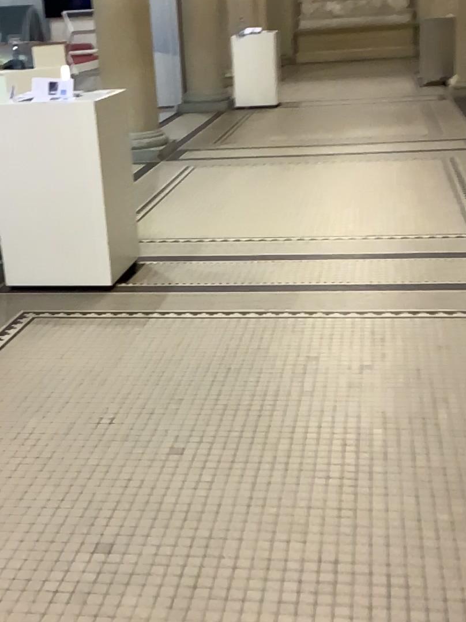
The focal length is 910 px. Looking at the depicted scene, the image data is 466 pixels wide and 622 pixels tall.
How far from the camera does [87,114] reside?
15.3 ft

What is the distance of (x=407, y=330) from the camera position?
162 inches

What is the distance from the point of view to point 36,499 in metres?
2.85

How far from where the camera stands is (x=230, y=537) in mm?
2583

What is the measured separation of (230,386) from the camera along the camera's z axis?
360 centimetres

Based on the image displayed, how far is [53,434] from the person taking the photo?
328cm

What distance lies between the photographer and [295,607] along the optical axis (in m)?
2.27

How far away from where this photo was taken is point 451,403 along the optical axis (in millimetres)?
3341

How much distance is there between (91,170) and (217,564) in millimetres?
2760

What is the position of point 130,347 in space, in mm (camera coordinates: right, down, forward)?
(-455, 163, 4077)

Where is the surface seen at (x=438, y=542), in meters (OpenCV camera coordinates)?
(0.56, 0.63, 2.50)

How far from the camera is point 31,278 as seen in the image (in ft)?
16.2

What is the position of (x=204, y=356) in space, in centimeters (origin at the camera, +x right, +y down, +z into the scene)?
(-12, 19, 393)
